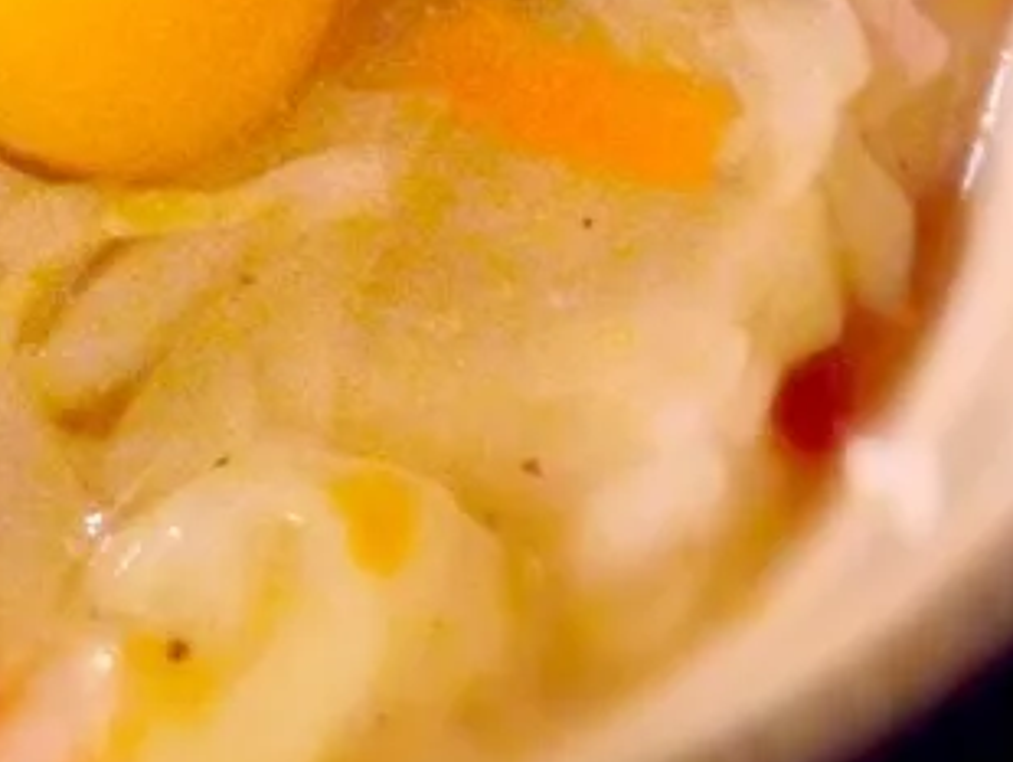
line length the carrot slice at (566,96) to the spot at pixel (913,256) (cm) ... 2.6
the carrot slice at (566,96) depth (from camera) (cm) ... 28.8
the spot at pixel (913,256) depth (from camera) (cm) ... 29.2
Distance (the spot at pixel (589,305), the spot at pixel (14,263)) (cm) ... 3.7
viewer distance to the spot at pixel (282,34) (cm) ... 28.9
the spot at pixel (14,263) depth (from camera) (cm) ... 28.2
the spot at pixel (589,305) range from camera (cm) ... 28.1
